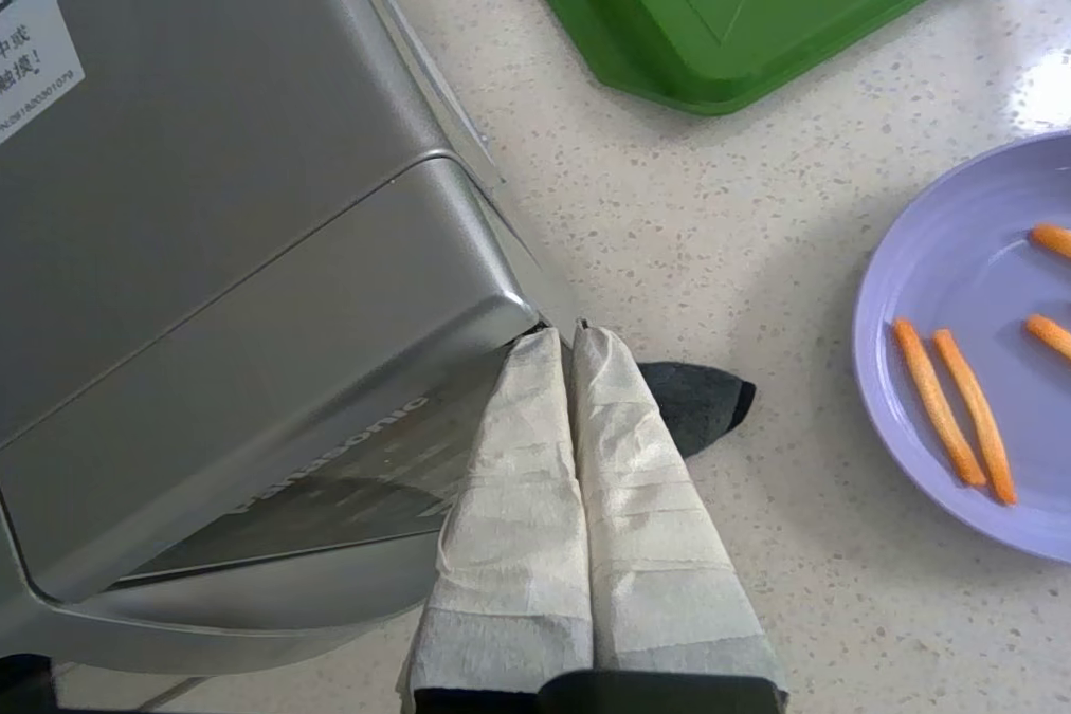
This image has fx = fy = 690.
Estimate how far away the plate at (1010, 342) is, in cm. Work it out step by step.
Real size ≈ 18.7 cm
Endpoints: (1010, 145), (1010, 545)
Size in pixels = 545 − 145 = 400 px
Depth = focal length × real size / size in pixels = 690 × 18.7 / 400 = 32.3 cm
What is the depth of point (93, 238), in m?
0.139
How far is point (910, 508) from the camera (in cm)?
32.9
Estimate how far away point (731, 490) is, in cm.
35.3
